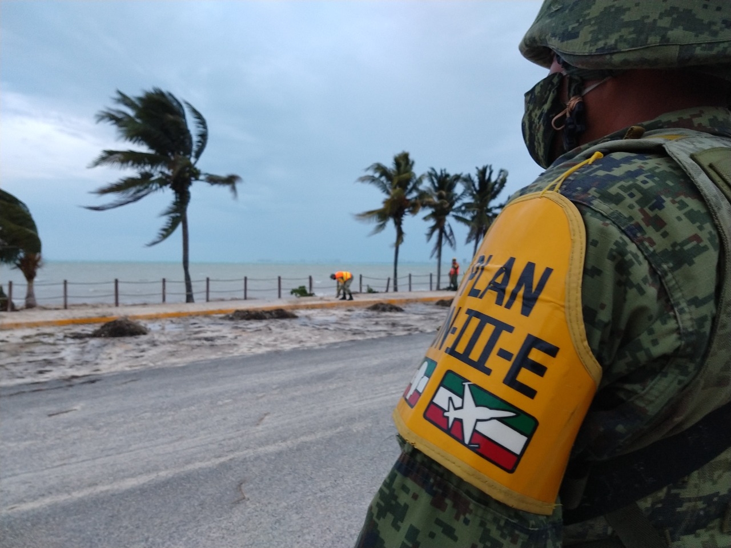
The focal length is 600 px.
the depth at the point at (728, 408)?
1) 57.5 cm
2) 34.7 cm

1

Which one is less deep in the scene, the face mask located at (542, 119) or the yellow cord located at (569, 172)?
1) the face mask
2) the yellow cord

2

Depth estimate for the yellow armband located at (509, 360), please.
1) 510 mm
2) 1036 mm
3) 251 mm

1

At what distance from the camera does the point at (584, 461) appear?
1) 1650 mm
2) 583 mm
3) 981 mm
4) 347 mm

2

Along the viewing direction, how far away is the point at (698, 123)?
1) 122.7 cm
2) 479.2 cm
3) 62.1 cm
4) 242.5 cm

3

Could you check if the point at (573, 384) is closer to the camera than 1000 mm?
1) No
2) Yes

2

